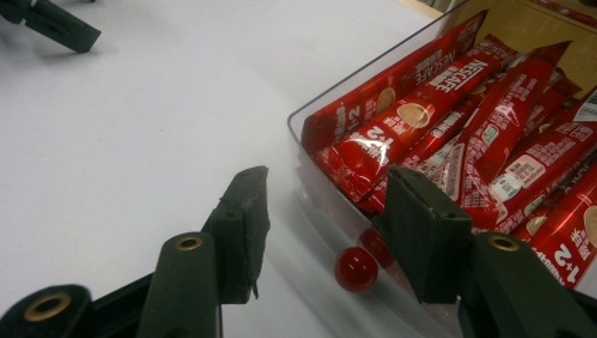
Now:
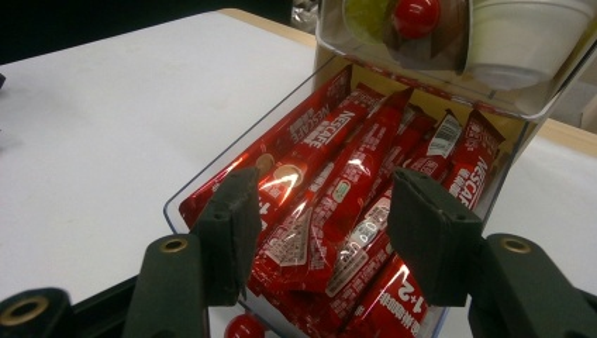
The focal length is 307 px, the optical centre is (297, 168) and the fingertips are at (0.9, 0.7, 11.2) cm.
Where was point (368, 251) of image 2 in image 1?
[507, 207]
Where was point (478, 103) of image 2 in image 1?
out of view
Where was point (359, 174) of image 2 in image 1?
[507, 123]
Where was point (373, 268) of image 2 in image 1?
[510, 227]
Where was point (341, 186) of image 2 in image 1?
[489, 130]
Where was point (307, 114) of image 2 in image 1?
[435, 56]
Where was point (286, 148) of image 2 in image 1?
[409, 87]
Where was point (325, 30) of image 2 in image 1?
out of view
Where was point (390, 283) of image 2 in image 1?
[543, 244]
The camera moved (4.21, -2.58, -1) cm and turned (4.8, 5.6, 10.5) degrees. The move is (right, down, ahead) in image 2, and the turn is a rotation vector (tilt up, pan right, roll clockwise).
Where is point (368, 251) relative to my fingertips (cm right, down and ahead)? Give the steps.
In image 1: (507, 207)
Lens distortion: small
Without the rotation = (507, 207) rotated by (-4.8, -5.6, -10.5) degrees = (473, 196)
Parallax in x = 473 - 368 = 105 px
Pixels from centre = 473 - 297 = 176 px
Depth = (focal length * move right - pixels from centre * move ahead) / parallax = (307 * 4.21 - 176 * (-1)) / 105 = (1292.47 - (-176)) / 105 = 1468.47 / 105 = 14.0 cm
Right of the camera = (x - centre x) * depth / focal length = (368 - 297) * 14.0 / 307 = 3.2 cm
Down from the camera = (y - centre y) * depth / focal length = (251 - 168) * 14.0 / 307 = 3.8 cm
From the fingertips = (right, down, depth) - fingertips = (3.2, 3.8, 14.0) - (0.9, 0.7, 11.2) = (2.3, 3.1, 2.8) cm
Between the fingers? no
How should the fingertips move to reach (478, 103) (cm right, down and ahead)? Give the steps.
In image 1: out of view, so can't triangulate
Depth by eye ≈ 14.4 cm
Right of the camera = (x - centre x) * depth / focal length = (478 - 297) * 14.4 / 307 = 8.5 cm
Down from the camera = (y - centre y) * depth / focal length = (103 - 168) * 14.4 / 307 = -3.0 cm
From the fingertips = (right, down, depth) - fingertips = (8.5, -3.0, 14.4) - (0.9, 0.7, 11.2) = (7.6, -3.7, 3.2) cm
Between the fingers? no
